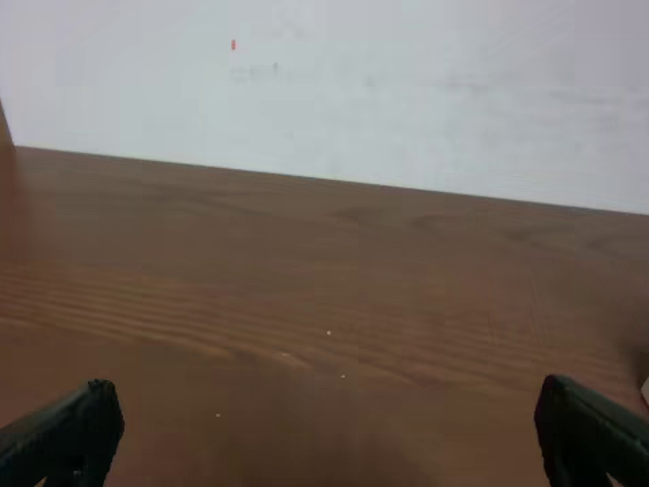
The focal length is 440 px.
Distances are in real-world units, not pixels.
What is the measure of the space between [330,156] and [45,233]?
36.1 centimetres

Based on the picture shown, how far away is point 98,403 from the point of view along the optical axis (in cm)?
8.6

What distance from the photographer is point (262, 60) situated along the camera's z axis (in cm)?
56.4

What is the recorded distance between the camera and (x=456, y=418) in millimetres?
296

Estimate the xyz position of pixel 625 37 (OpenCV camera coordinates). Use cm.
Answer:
(33.9, -23.3, 49.5)

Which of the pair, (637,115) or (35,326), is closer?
(35,326)

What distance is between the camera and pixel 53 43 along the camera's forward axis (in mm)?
589

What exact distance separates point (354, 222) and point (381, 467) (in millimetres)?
307

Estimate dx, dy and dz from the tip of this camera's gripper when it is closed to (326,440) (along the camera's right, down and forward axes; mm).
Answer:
(3, 90, 180)

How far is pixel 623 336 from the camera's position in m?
0.38

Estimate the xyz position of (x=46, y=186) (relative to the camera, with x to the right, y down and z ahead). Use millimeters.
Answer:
(-360, -74, 559)

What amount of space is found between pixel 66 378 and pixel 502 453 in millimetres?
296

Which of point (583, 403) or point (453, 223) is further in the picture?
point (453, 223)

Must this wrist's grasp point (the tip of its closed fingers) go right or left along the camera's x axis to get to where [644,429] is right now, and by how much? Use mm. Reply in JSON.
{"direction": "right", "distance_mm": 52}

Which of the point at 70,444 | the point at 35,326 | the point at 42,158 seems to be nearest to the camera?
the point at 70,444

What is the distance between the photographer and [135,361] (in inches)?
12.56

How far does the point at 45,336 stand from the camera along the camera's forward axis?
1.100 feet

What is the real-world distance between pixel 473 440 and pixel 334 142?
426mm

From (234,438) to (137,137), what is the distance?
514 mm

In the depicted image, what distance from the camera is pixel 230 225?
1.650 ft

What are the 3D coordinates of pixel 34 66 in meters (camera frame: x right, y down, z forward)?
(-0.411, -0.250, 0.610)

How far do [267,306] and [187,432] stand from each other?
13.3cm

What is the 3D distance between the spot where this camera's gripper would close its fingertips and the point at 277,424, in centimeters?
20.8

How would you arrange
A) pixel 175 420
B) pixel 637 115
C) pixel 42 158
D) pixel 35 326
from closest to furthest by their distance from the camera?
pixel 175 420
pixel 35 326
pixel 637 115
pixel 42 158

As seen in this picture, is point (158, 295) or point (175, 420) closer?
point (175, 420)

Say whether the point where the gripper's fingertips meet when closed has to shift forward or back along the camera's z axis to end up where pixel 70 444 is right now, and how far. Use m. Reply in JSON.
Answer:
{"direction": "back", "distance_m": 0.018}

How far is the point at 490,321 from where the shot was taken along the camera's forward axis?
0.39 metres
